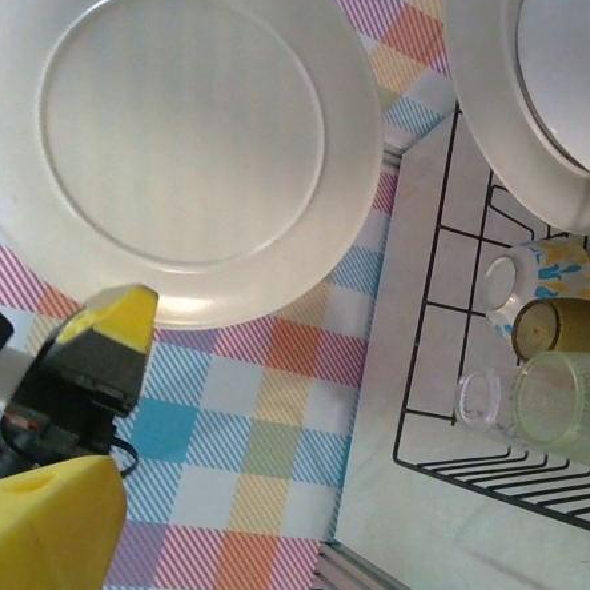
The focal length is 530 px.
[request] When laying out callouts, which side of the brown cup at [560, 322], left or right, is nearer the gripper?
(A) left
(B) right
[reply] (A)
[request] Would you agree or disagree that, from the camera's view, the brown cup at [560, 322] is not on the gripper's left?
(A) agree
(B) disagree
[reply] (A)
[request] Should a rope on the plate at [169, 121] be pulled rightwards to centre it in the frame?
(A) yes
(B) no
[reply] (A)
